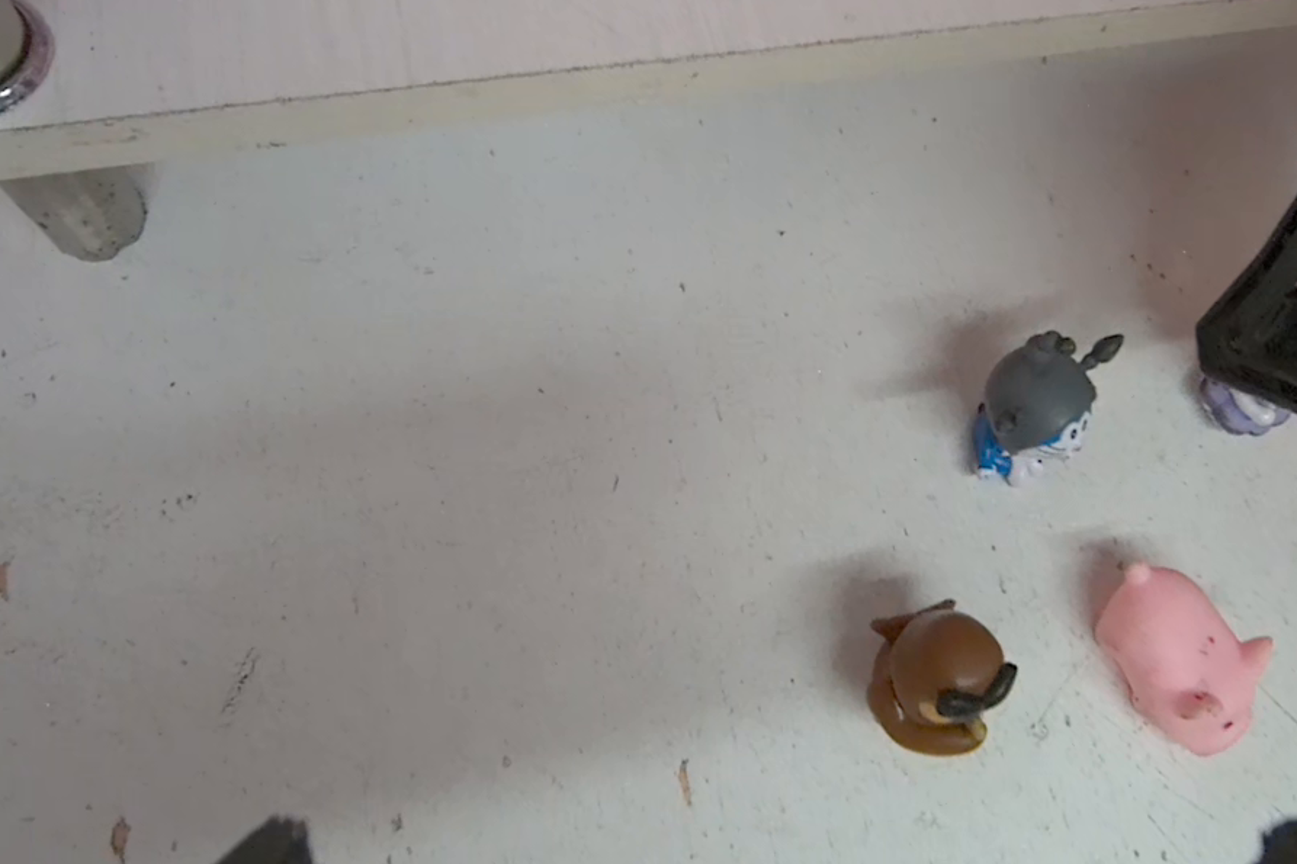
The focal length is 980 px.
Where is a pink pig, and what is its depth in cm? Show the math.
Location: (1187, 670)
Opposite edges: (1141, 711), (1215, 610)
Apparent size = sqrt((1215 - 1141)^2 + (711 - 610)^2) = 125 px
Real size: about 3.1 cm
Distance = focal length * real size / apparent size = 980 * 3.1 / 125 = 24.3 cm
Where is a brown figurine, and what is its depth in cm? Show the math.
Location: (944, 677)
Opposite edges: (874, 675), (1013, 681)
Apparent size = sqrt((1013 - 874)^2 + (681 - 675)^2) = 139 px
Real size: about 3.2 cm
Distance = focal length * real size / apparent size = 980 * 3.2 / 139 = 22.6 cm
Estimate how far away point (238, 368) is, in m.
0.25
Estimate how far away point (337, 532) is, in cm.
24.2
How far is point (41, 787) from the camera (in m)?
0.21
